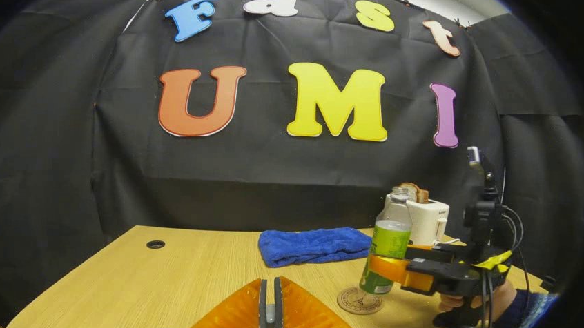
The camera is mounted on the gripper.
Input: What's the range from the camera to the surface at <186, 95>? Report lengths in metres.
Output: 0.653 m.
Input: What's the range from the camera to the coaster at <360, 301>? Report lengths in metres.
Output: 0.304 m.
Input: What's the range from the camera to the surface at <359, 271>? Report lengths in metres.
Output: 0.422 m.
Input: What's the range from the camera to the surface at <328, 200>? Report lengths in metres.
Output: 0.681 m.
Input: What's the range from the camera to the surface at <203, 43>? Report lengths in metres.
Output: 0.683 m.
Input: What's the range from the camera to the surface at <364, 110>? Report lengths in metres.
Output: 0.703 m.
